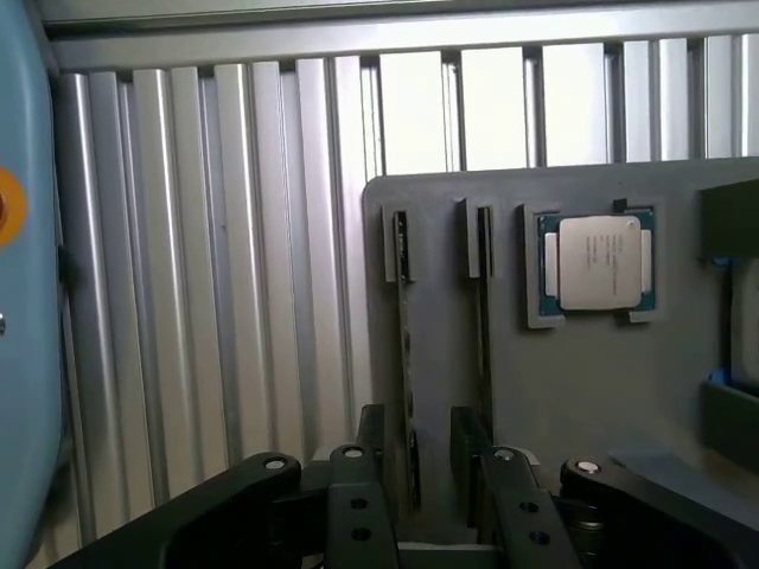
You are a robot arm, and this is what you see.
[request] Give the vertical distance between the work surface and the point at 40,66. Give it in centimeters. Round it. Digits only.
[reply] 4
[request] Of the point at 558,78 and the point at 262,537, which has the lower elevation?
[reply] point at 558,78
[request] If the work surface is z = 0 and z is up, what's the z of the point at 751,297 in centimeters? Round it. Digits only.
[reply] 3
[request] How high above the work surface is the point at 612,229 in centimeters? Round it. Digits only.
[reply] 2
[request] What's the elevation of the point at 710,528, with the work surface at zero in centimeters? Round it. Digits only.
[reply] 16
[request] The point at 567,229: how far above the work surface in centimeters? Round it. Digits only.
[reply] 2
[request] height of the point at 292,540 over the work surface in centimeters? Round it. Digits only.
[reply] 14
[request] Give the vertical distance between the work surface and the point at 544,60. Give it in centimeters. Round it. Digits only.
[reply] 0
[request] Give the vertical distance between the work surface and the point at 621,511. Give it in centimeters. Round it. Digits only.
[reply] 15
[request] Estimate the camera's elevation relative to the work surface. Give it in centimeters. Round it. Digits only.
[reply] 24
